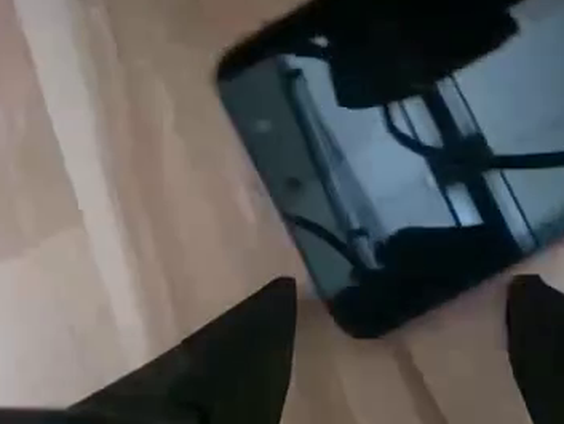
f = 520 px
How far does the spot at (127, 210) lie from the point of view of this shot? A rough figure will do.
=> About 12 centimeters.
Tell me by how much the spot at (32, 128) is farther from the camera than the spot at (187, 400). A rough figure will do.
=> About 7 centimeters.
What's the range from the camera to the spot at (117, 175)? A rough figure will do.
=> About 12 centimeters.
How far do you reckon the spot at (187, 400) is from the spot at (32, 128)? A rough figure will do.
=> About 9 centimeters.
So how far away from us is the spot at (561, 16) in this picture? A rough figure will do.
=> About 10 centimeters.
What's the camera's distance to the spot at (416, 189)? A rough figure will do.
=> About 10 centimeters.
